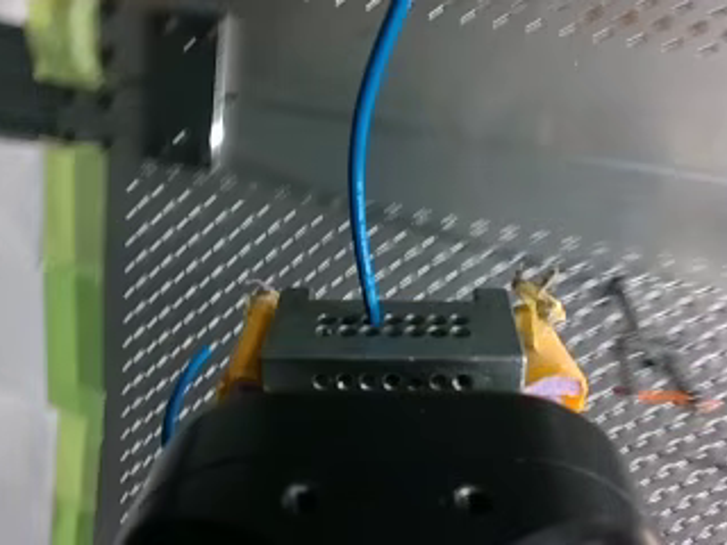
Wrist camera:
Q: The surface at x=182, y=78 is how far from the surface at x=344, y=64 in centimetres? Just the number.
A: 11.9
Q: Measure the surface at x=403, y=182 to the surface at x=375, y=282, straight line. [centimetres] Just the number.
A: 8.0
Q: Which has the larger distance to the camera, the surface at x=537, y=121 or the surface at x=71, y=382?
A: surface at x=71, y=382
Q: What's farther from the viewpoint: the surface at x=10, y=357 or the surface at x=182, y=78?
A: surface at x=10, y=357
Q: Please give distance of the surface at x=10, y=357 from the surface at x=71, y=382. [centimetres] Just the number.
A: 6.0
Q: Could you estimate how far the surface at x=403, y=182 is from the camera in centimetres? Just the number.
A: 47.8
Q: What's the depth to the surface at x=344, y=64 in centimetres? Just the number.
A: 46.8
